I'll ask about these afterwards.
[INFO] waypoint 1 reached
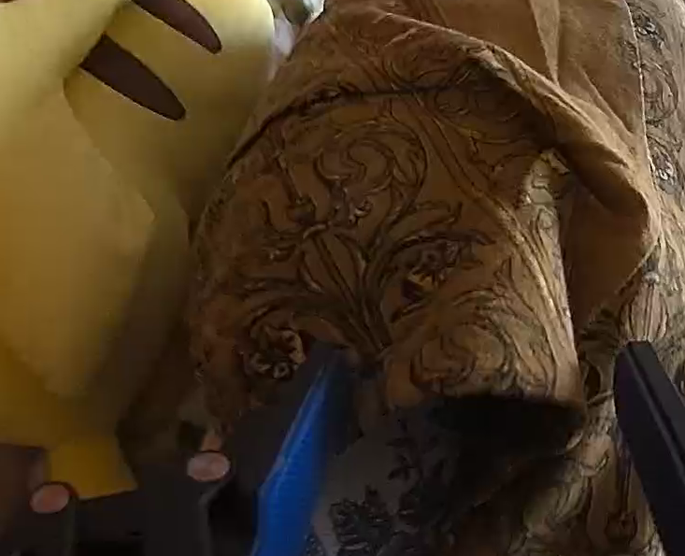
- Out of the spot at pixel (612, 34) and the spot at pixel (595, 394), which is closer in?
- The spot at pixel (595, 394).
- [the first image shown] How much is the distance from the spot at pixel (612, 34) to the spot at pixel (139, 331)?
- 24.5 centimeters.
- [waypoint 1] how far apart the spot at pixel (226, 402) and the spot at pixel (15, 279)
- 14.6 centimeters.
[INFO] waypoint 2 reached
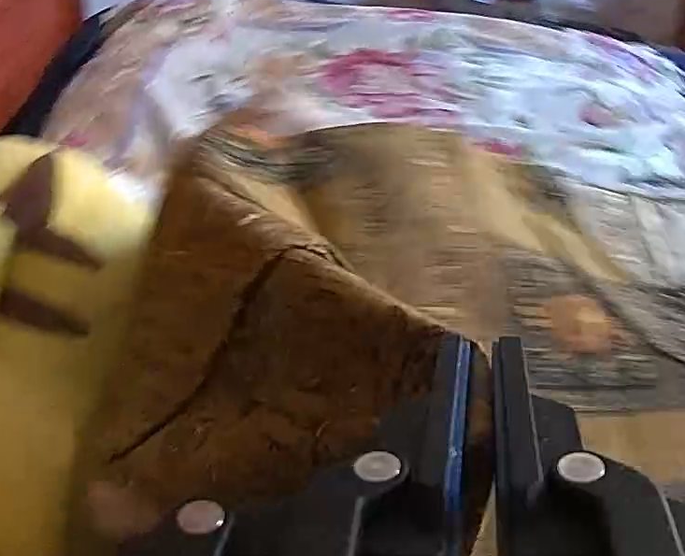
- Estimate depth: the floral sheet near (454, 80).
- 105.5 centimeters.
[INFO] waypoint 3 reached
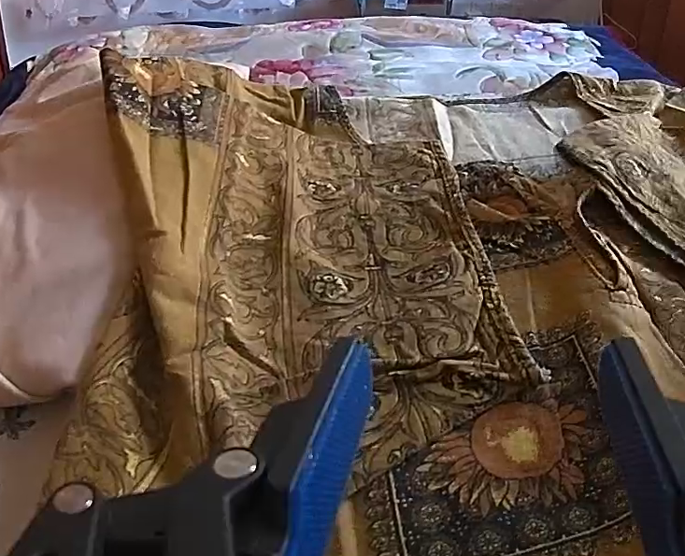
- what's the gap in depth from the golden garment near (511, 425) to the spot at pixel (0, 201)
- 4.6 centimeters.
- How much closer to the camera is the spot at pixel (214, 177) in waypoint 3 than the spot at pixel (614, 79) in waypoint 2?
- 87.1 centimeters.
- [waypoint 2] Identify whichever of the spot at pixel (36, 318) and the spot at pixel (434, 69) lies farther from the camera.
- The spot at pixel (434, 69).
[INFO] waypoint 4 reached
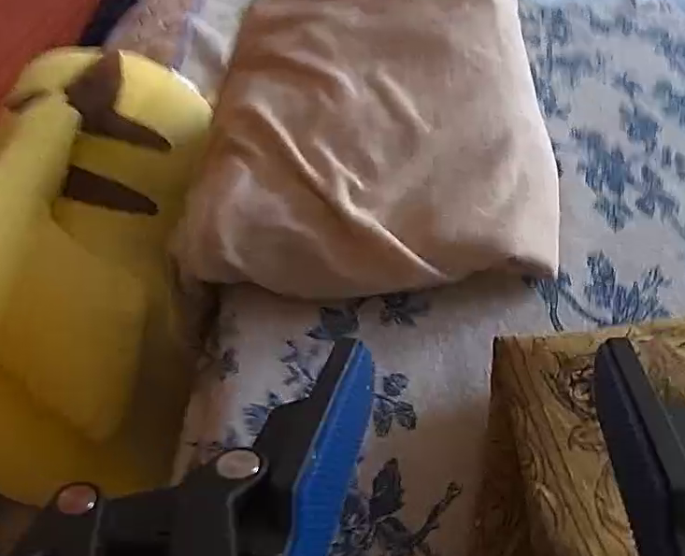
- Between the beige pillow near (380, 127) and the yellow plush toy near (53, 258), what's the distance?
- 23.8 centimeters.
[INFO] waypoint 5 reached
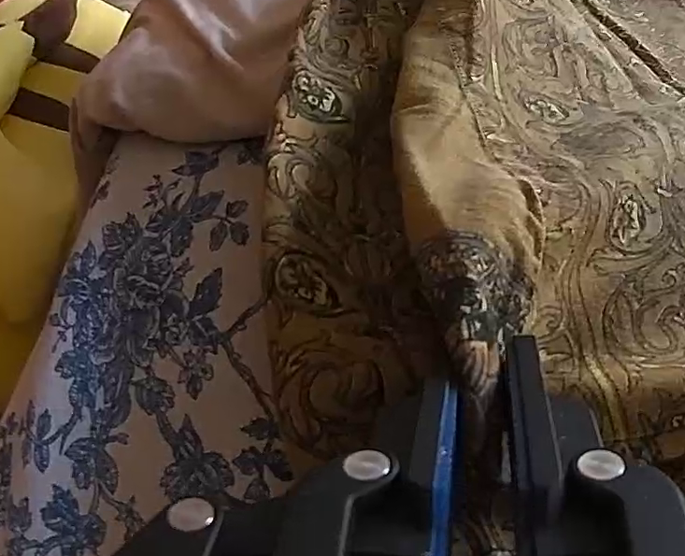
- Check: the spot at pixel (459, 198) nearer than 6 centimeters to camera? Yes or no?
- No.
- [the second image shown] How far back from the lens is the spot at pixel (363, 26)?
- 116.1 centimeters.
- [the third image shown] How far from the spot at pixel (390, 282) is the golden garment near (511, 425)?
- 8.4 centimeters.
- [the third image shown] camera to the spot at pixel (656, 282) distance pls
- 23.7 centimeters.
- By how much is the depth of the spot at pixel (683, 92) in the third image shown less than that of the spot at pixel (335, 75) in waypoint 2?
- 66.2 centimeters.
